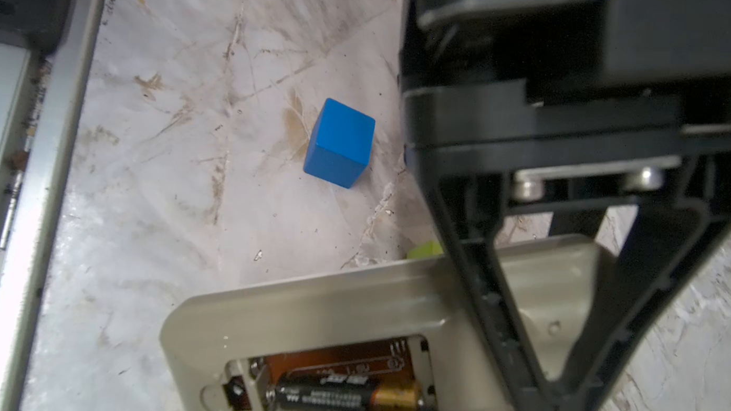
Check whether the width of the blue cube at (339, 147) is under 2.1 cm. No.
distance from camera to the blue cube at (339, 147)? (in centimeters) Its depth is about 18.6 cm.
